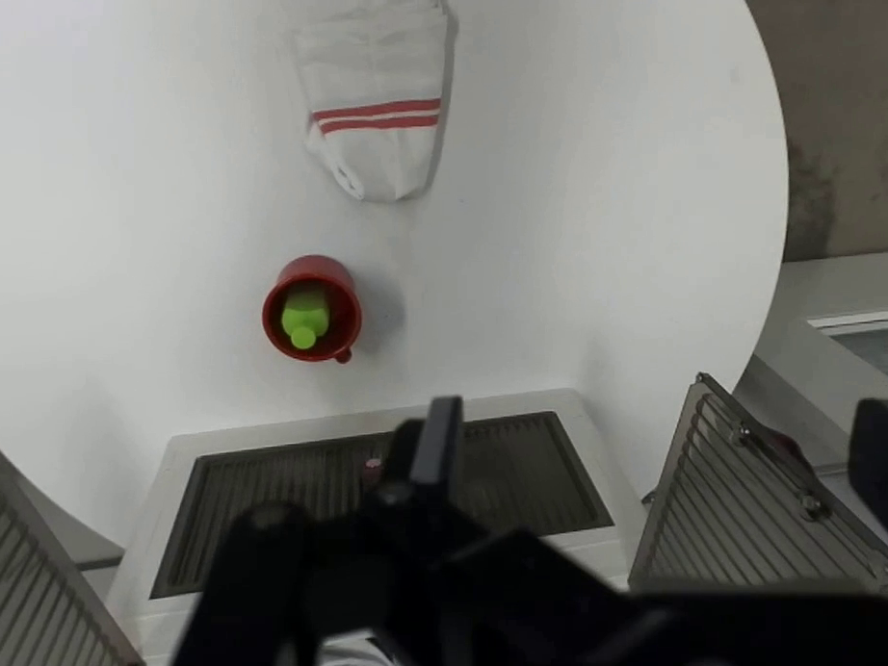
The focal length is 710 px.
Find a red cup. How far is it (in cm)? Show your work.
Pixel: (315, 270)
Edges: (310, 361), (314, 255)
Span in pixels = sqrt((314 - 310)^2 + (361 - 255)^2) = 106 px
Real span: about 11.3 cm
Depth = focal length * real span / span in pixels = 710 * 11.3 / 106 = 75.7 cm
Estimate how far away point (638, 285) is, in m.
0.854
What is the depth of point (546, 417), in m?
0.873
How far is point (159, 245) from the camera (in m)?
0.724
